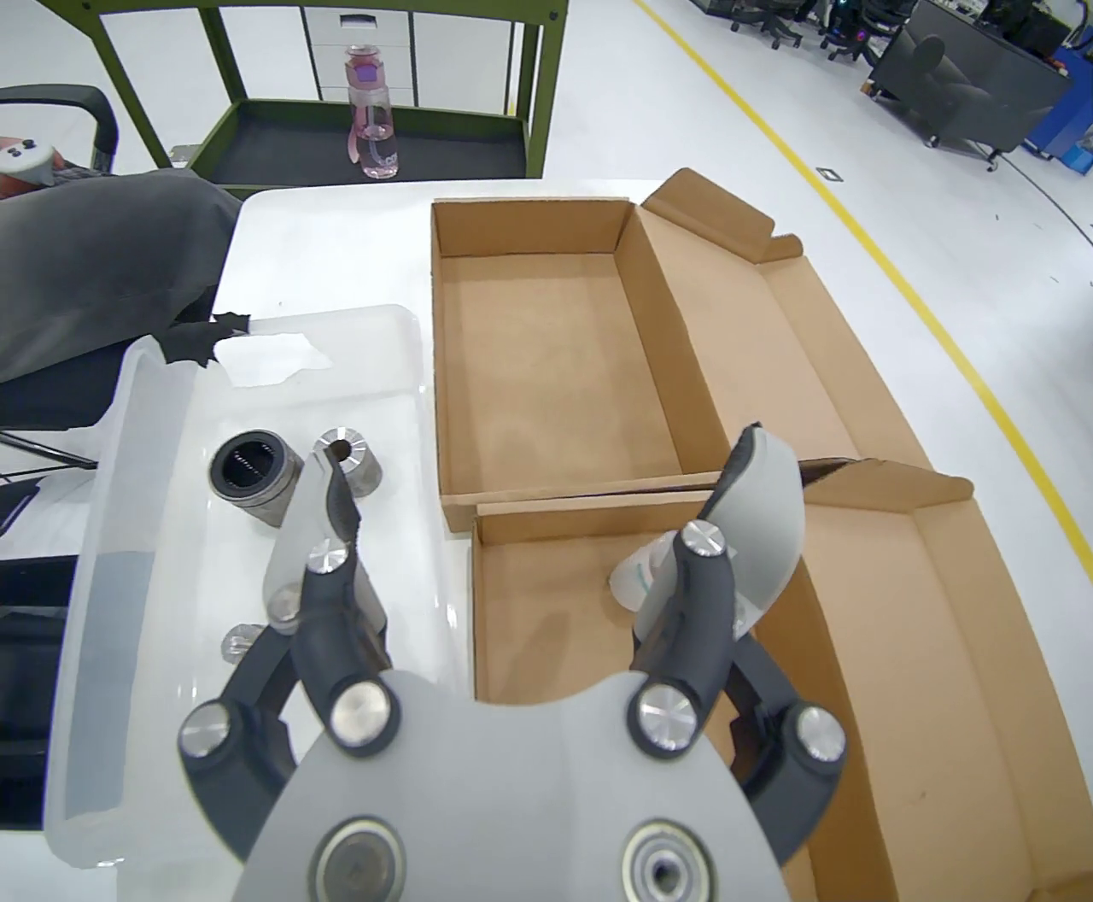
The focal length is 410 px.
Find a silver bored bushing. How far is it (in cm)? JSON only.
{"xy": [252, 459], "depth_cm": 28.8}
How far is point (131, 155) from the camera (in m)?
1.425
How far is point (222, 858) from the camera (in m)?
0.221
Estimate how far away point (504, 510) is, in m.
0.267
